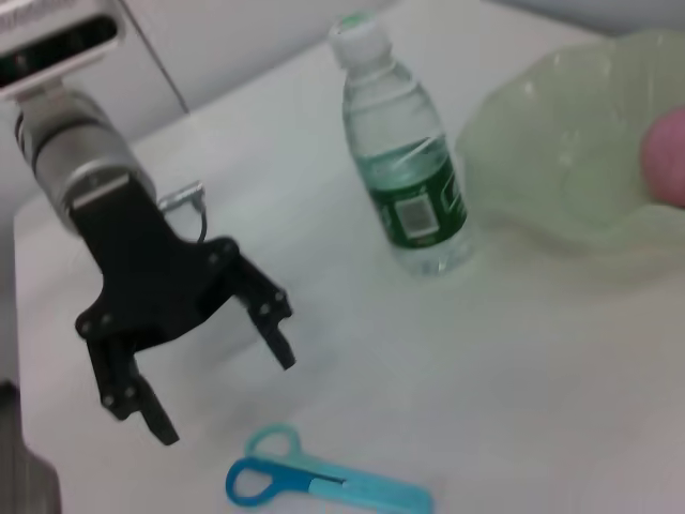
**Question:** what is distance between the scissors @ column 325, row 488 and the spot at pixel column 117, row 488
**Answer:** Approx. 14.6 centimeters.

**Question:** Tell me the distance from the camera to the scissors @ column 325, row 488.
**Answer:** Approx. 35.4 centimeters.

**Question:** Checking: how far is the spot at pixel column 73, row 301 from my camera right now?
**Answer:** Approx. 58.0 centimeters.

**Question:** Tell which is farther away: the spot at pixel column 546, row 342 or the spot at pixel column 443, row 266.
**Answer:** The spot at pixel column 443, row 266.

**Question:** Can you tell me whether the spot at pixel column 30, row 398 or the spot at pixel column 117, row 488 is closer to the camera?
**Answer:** The spot at pixel column 117, row 488.

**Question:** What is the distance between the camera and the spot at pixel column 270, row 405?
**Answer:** Approx. 41.8 centimeters.

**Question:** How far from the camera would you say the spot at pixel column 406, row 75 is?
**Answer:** Approx. 37.7 centimeters.

